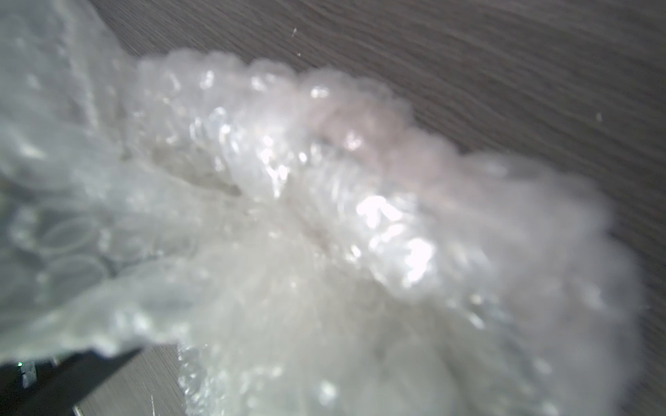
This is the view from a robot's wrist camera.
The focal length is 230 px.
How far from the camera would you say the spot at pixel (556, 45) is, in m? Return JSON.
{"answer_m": 0.085}
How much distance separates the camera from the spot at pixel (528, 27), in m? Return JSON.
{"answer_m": 0.088}
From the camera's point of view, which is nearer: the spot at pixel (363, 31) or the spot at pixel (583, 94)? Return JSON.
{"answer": "spot at pixel (583, 94)"}
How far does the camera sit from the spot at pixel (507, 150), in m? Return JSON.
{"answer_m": 0.093}
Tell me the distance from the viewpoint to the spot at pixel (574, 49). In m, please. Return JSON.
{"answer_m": 0.083}
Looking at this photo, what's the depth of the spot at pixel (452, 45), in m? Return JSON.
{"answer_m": 0.098}
